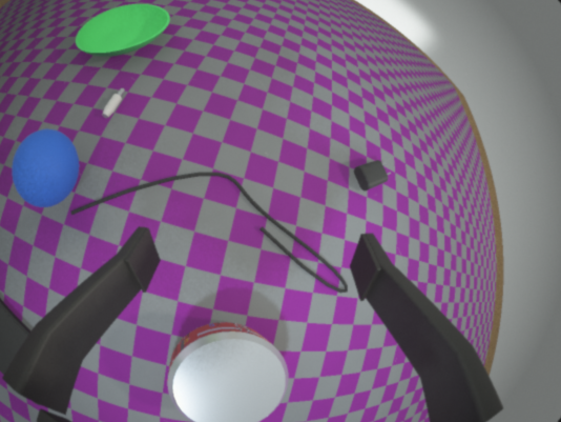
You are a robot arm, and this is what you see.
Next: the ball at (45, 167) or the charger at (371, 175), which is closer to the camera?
The ball
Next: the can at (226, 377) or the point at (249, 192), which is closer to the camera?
The can at (226, 377)
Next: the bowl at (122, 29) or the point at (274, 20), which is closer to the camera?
The bowl at (122, 29)
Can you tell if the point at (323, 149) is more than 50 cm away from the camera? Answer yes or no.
No
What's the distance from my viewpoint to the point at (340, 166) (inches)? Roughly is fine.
Roughly 9 in
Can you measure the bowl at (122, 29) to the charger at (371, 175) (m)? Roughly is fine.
Roughly 0.36 m
